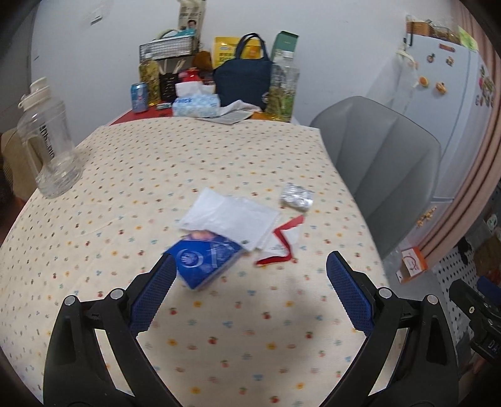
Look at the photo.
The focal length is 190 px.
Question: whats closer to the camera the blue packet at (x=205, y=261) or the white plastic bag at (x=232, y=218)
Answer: That would be the blue packet.

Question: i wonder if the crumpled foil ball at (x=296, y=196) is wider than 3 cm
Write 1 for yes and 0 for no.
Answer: 1

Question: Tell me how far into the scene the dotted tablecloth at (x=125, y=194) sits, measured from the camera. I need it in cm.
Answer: Depth: 25.9 cm.

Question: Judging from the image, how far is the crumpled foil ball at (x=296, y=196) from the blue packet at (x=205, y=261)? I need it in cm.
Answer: 15.3 cm or so.

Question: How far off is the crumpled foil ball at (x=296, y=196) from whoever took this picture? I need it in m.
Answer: Approximately 0.263 m.

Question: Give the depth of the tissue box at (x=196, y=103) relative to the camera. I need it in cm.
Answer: It's roughly 48.9 cm from the lens.

